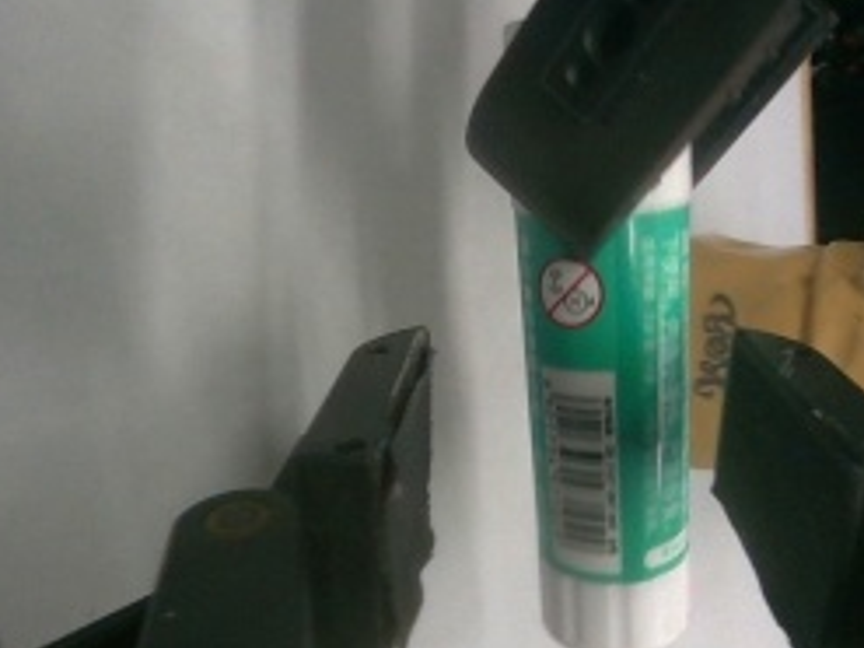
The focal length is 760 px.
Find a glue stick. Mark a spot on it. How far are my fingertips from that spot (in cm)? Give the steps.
Where the fingertips would meet: at (562, 394), depth ≈ 11.2 cm
Glue stick: at (603, 299), depth ≈ 10.3 cm
Ahead = object depth − fingertip depth = 10.3 − 11.2 = -0.9 cm
Right of the fingertips ≈ 0.5 cm
Down from the fingertips ≈ -1.3 cm
Straight-line distance = √(ahead² + right² + down²) = √((-0.9)² + 0.5² + (-1.3)²) = 1.7 cm
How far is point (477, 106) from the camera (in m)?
0.096
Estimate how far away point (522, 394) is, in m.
0.206
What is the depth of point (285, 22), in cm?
14.6
